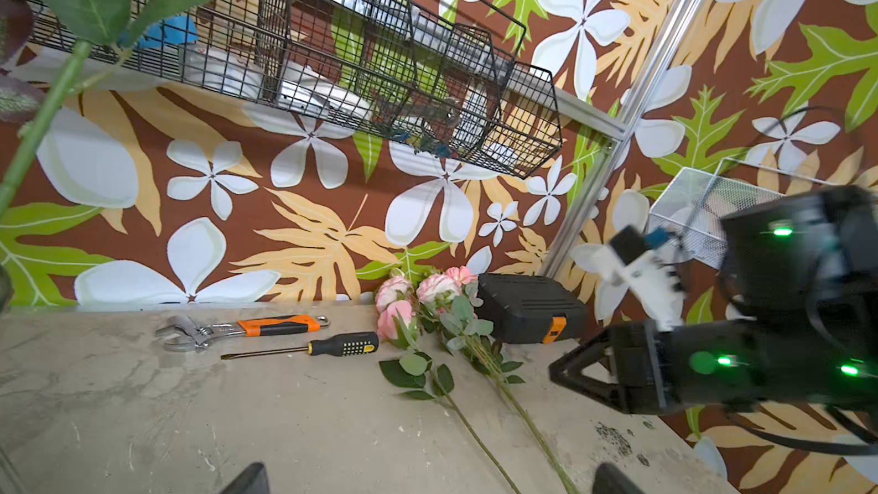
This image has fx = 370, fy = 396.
Operator: Swiping on a touchscreen showing this image from the stem at <19, 167> straight over to the screwdriver at <351, 342>, would the swipe go left or right?
A) left
B) right
Robot: B) right
Operator: To keep clear of the screwdriver at <351, 342>, should the operator jog the gripper to the left or right, as seen in the camera image?
A) left
B) right
Robot: B) right
Operator: Should the photographer's focus distance for the screwdriver at <351, 342> be set farther or nearer compared with that for the stem at <19, 167>?
A) nearer
B) farther
Robot: B) farther
Operator: If the stem at <19, 167> were pushed directly away from the centre of the photo, which way would it move in the image, left or right?
A) left
B) right
Robot: A) left
